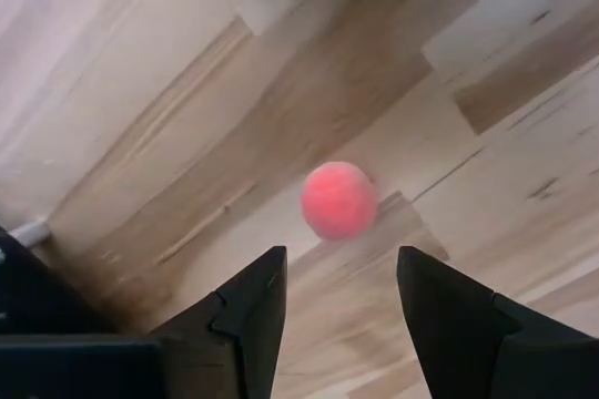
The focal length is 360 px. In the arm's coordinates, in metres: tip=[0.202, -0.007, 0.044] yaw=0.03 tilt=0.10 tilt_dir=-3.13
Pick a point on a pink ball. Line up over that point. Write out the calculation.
Pink ball: pixel (337, 200)
Going straight down, the gripper lands at: (351, 201)
Gap right in the image ≈ -0.006 m
Gap up in the image ≈ 0.001 m
Image right, in the arm's axes = (cos(yaw), sin(yaw)) = (cos(0.03), sin(0.03)) = (1.000, 0.030)
Image up, in the arm's axes = (-sin(yaw), cos(yaw)) = (-0.030, 1.000)
Move = gap right · image right + gap up · image up = -0.006 · (1.000, 0.030) + 0.001 · (-0.030, 1.000) = (-0.006, 0.001) m
New position = tip + move = (0.202, -0.007) + (-0.006, 0.001) = (0.196, -0.006) m
Length of the move = √((-0.006)² + 0.001²) = 0.006 m
Lined up before the move (within 0.02 m)? 0.006 < 0.02, so yes
